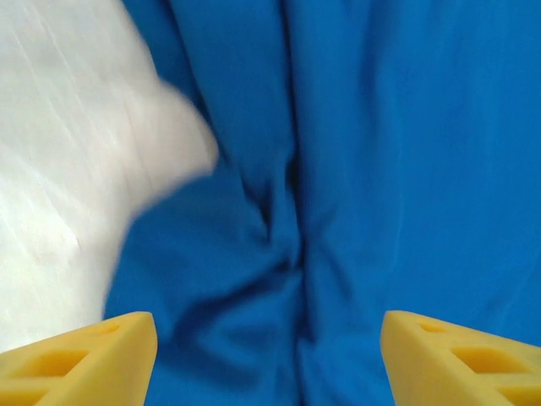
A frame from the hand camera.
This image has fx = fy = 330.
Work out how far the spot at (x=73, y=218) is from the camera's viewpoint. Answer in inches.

That's 6.2 in.

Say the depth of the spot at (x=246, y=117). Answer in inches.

The depth is 7.1 in.

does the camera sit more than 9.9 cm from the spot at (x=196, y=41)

yes

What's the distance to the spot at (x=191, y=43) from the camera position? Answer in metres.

It's 0.167 m away.

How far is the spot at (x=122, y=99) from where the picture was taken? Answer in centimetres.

Roughly 16.4 cm from the viewpoint.

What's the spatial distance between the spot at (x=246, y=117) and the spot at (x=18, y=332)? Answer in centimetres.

Estimated: 15.0 cm.

